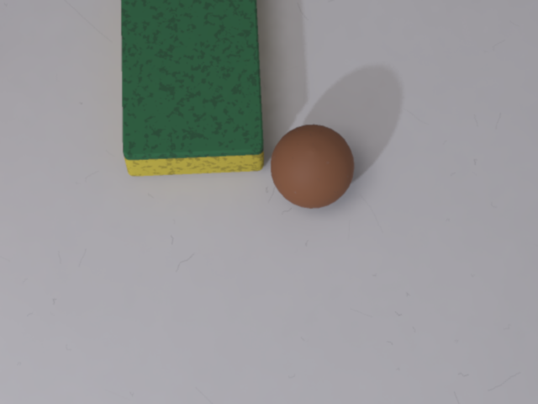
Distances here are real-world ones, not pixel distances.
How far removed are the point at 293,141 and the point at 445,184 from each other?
83 millimetres

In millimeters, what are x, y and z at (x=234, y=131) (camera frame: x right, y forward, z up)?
(-16, 700, 33)

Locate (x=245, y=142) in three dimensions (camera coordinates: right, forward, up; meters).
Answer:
(-0.011, 0.698, 0.028)

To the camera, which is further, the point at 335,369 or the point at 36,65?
the point at 36,65

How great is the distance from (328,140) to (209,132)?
2.25 inches

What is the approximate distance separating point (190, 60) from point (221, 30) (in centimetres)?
2.2

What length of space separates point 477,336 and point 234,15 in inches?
7.62

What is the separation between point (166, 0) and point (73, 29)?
5.6 cm

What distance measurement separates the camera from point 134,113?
0.703m

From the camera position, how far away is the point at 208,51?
2.344 ft

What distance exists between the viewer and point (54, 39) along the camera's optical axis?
74.8 cm

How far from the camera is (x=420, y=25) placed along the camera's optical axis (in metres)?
0.750

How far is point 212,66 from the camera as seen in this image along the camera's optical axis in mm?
712

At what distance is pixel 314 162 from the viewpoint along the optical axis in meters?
0.681

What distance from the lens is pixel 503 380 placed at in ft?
2.247

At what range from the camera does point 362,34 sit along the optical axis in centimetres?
74.8

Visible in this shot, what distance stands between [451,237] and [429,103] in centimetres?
7.1

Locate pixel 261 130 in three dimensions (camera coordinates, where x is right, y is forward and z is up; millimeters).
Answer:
(-4, 700, 34)

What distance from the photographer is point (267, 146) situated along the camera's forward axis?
727mm

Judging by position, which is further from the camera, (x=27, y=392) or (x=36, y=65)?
(x=36, y=65)
